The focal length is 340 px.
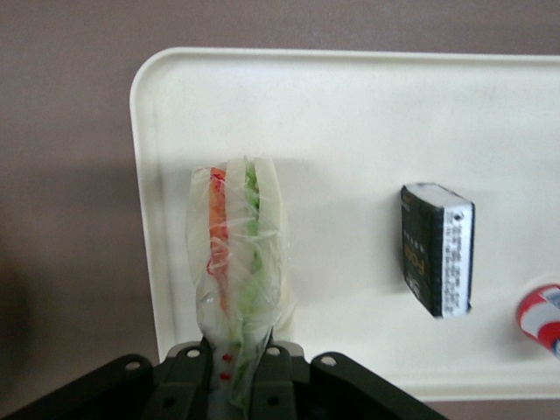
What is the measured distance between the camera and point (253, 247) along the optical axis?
0.434ft

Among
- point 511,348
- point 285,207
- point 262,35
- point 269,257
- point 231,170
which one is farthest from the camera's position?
point 511,348

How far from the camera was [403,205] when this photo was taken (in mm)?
230

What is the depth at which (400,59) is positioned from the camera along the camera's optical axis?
21.0 centimetres

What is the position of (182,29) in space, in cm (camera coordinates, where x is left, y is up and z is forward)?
(6.0, 11.1, 20.3)

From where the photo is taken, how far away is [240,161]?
0.528ft

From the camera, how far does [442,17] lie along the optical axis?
0.204m

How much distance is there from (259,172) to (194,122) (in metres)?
0.087

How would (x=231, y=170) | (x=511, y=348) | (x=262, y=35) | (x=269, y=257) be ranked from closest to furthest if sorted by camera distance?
(x=269, y=257), (x=231, y=170), (x=262, y=35), (x=511, y=348)

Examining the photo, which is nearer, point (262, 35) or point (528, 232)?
point (262, 35)

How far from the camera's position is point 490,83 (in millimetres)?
216

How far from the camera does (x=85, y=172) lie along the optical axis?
22.7cm

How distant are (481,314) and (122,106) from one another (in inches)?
12.01

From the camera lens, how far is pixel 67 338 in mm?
266

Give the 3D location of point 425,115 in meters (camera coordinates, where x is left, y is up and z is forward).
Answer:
(-0.094, 0.065, 0.221)

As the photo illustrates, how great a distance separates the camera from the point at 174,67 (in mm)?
207

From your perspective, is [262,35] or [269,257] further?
[262,35]

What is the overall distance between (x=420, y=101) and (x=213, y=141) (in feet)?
0.449

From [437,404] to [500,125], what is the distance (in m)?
0.238

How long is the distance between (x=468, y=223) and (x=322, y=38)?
0.139 metres

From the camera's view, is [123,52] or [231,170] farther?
[123,52]

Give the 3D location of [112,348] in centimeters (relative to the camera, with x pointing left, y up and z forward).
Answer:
(13.6, -10.8, 27.1)

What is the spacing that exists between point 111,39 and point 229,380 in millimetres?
203
